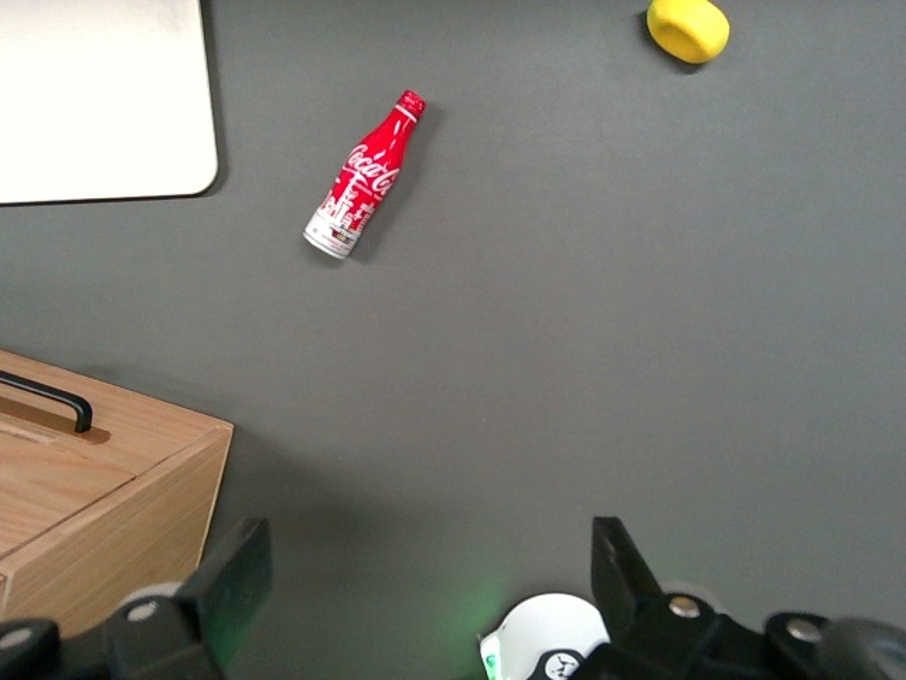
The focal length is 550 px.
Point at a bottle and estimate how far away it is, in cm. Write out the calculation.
Position in the image: (373, 166)
Endpoints: (323, 249), (416, 94)
Apparent size = √((416 - 323)² + (249 - 94)²) = 181 px
True size ≈ 18.7 cm
Distance from the camera = focal length × true size / apparent size = 550 × 18.7 / 181 = 56.8 cm
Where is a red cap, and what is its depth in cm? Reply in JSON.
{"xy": [411, 99], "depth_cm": 56.0}
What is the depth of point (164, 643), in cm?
8.6
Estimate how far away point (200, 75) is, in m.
0.592
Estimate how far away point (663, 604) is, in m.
0.097
